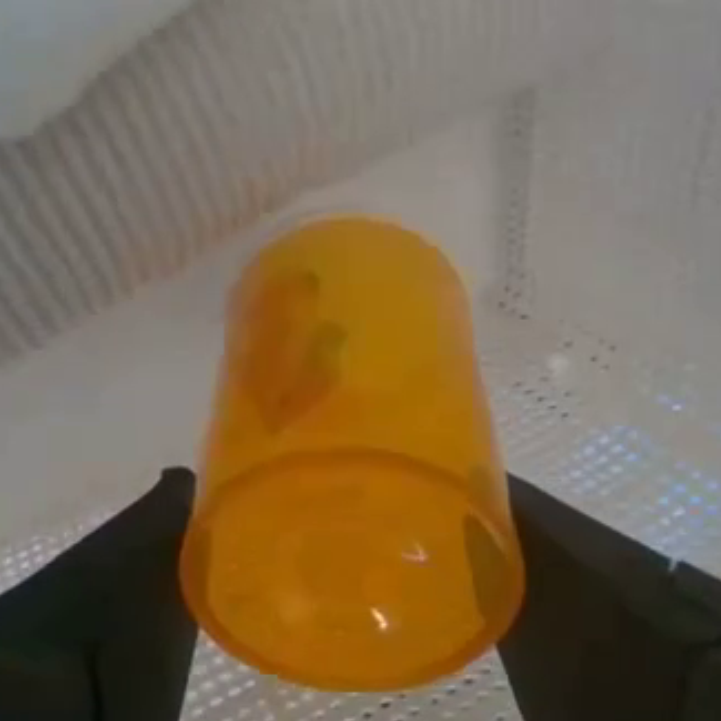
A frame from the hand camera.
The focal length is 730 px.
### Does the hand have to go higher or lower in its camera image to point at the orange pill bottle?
up

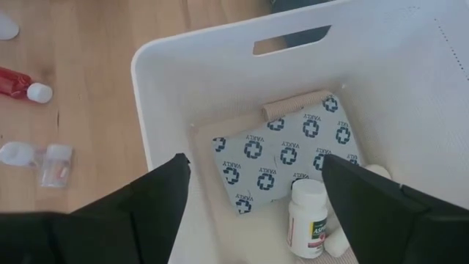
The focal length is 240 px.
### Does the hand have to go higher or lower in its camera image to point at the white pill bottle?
down

